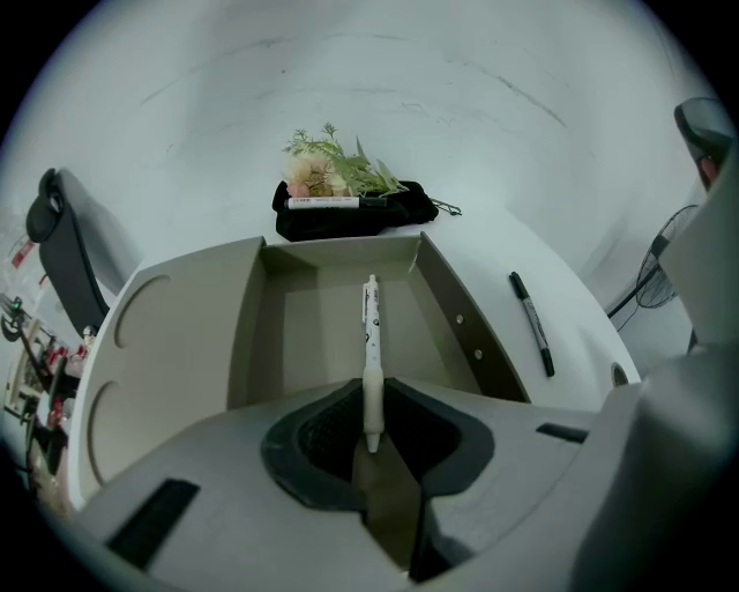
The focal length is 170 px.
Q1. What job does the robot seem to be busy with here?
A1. Moving a pen into or out of a box

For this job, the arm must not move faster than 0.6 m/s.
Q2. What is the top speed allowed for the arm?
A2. The arm may move at up to 0.6 m/s.

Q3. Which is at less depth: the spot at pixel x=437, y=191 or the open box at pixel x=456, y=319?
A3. open box at pixel x=456, y=319

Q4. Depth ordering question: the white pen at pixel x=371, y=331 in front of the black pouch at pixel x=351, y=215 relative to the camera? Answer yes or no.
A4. Yes

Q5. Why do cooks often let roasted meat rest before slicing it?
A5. Resting helps the meat keep more of its juices when it is cut.

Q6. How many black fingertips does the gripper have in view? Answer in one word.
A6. Two

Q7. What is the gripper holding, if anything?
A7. A white pen

